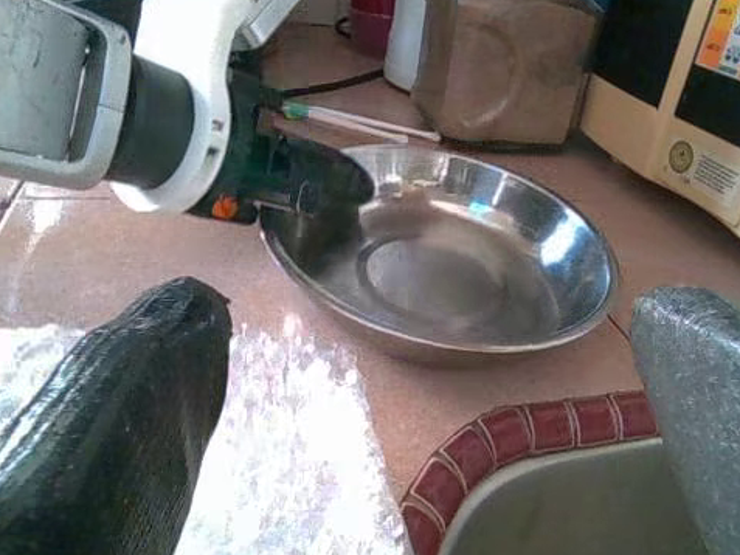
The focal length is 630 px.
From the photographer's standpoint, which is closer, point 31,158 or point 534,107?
point 31,158

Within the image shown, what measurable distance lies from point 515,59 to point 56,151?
33.2cm

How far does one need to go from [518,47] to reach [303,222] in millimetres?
234

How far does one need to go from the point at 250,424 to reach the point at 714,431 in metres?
0.131

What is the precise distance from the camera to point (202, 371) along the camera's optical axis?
87 mm

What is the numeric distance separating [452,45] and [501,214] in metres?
0.163

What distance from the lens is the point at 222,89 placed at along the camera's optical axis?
23.3 cm

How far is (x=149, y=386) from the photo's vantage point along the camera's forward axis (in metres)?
0.071

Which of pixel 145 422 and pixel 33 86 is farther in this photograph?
pixel 33 86

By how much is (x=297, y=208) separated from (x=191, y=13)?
0.286ft

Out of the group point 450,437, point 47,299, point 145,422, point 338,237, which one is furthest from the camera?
point 338,237

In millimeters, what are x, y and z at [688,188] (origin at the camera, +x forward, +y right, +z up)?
(370, 198, 56)

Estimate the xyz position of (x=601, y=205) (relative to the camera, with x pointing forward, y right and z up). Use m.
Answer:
(0.411, 0.158, 0.049)

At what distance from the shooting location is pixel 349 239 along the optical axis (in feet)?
1.060

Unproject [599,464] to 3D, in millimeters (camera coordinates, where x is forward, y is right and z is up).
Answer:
(242, 93, -75)

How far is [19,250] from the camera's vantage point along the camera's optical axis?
1.014ft

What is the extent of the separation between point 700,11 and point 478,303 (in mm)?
228

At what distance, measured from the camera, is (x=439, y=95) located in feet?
1.525

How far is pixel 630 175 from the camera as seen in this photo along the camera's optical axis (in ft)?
1.502

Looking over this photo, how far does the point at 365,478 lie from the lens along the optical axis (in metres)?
0.165

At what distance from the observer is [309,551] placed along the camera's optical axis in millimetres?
147

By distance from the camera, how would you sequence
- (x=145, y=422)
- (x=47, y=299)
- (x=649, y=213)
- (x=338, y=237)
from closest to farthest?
(x=145, y=422), (x=47, y=299), (x=338, y=237), (x=649, y=213)

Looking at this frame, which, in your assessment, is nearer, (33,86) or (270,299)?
(33,86)
